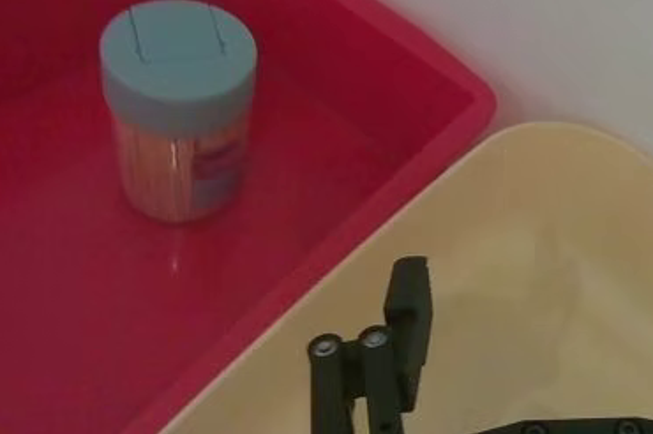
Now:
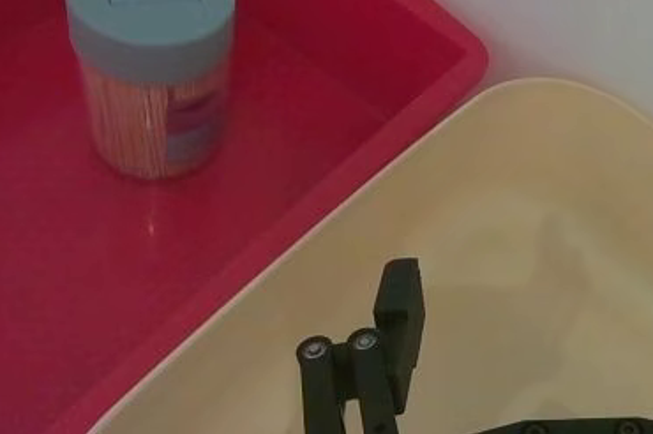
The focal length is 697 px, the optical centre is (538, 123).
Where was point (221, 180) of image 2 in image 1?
[242, 223]
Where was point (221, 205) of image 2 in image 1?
[242, 247]
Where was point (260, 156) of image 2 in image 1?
[279, 199]
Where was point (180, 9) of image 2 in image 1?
[207, 65]
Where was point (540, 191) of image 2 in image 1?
[548, 229]
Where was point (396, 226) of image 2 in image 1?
hidden
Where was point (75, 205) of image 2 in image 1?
[105, 249]
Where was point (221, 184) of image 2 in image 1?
[242, 227]
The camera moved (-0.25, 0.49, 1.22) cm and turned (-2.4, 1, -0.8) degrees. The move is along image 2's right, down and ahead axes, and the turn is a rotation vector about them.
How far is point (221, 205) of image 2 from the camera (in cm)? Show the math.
In image 1: (242, 247)
Lens distortion: small
With the camera's turn undone = (242, 247) rotated by (2.4, -1, 0.8) degrees = (228, 214)
Disparity in y = 214 - 205 = 9 px, too small to triangulate
Depth by eye ~ 26.8 cm
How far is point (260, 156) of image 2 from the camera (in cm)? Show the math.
In image 1: (279, 199)
Lens distortion: small
With the camera's turn undone = (279, 199) rotated by (2.4, -1, 0.8) degrees = (265, 166)
Disparity in y = 166 - 156 = 10 px
Pixels from centre = 166 - 123 = 43 px
Depth = (focal length * move down - pixels from centre * move ahead) / disparity = (697 * 0.49 - 43 * 1.22) / 10 = (341.53 - 52.46) / 10 = 289.07 / 10 = 28.9 cm
